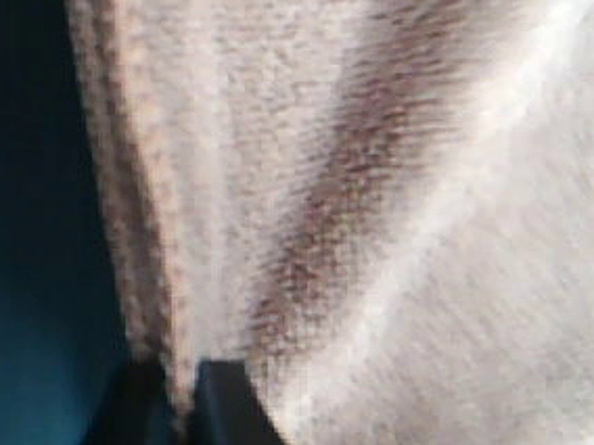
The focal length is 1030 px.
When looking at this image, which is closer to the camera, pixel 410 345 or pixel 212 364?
pixel 212 364

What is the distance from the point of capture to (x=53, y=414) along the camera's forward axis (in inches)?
5.32

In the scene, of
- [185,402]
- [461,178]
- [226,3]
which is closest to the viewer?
[185,402]

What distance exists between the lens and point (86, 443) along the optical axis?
0.315ft

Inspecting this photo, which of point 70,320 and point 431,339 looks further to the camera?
point 431,339

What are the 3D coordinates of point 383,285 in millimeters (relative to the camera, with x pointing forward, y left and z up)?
(149, -12, -9)

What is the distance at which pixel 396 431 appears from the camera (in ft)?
0.506

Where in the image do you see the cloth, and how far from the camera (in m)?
(452, 69), 0.143 m

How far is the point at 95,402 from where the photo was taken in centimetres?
13.8

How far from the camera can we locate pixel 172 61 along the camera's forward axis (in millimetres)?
125

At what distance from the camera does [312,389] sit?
0.472 ft

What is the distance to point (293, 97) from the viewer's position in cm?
13.4

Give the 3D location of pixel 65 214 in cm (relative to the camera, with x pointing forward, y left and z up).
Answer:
(12.7, 2.9, 0.1)

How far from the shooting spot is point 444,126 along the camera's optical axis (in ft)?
0.478

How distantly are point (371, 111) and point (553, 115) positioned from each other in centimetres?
3.6
